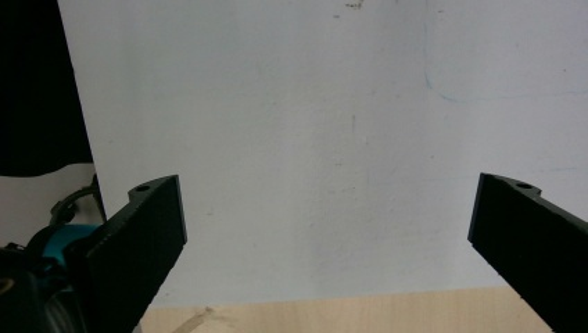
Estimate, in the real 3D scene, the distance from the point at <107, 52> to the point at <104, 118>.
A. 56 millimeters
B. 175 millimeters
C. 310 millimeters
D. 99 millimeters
A.

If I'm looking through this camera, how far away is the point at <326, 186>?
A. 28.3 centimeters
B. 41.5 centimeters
A.

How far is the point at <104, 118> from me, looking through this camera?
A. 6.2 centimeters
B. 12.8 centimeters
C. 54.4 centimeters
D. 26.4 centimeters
D.

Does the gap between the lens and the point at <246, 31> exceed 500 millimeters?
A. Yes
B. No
B.

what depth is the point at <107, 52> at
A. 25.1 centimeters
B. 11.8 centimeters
A.

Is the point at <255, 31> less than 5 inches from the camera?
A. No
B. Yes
A.

